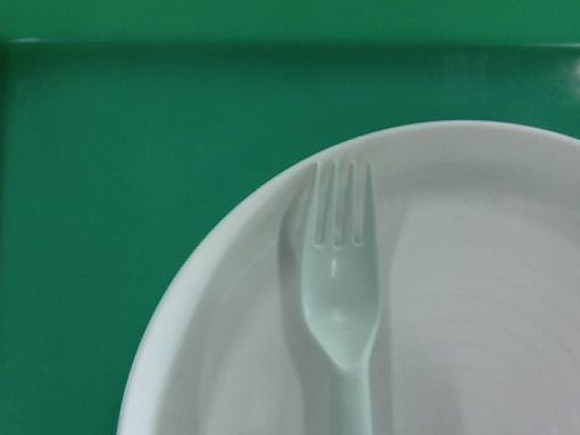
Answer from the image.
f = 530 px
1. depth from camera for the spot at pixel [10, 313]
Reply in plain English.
Looks like 6.7 inches.
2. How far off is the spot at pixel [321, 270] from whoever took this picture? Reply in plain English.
Roughly 6.2 inches.
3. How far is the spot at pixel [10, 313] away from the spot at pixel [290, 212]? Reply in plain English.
They're about 3.7 inches apart.
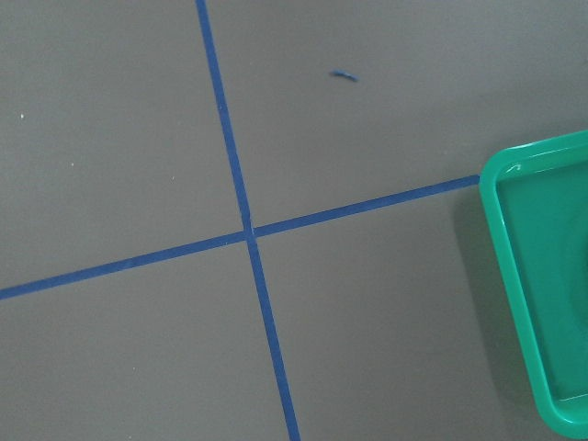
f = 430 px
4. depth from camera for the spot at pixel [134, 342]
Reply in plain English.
Looks like 16.4 inches.
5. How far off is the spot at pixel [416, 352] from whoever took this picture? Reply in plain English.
Roughly 16.2 inches.
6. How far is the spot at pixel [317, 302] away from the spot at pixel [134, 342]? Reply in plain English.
They're about 7.2 inches apart.
